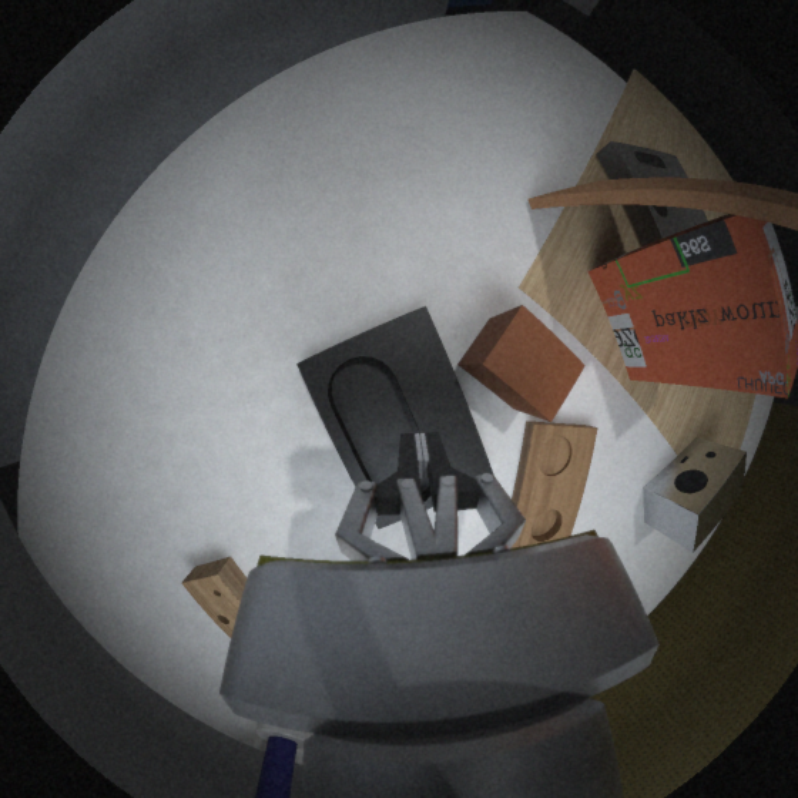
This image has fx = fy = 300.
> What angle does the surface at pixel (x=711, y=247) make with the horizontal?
roughly 90 degrees
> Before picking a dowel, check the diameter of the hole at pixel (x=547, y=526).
roughly 3 cm
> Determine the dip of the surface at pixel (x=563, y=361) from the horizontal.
roughly 0 degrees
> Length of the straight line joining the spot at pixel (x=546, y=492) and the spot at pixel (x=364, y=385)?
roughly 15 cm
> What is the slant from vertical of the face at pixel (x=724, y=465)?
roughly 0 degrees
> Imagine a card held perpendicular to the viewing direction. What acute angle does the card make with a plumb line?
roughly 83 degrees
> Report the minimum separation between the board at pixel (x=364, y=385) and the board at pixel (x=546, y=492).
roughly 2 cm
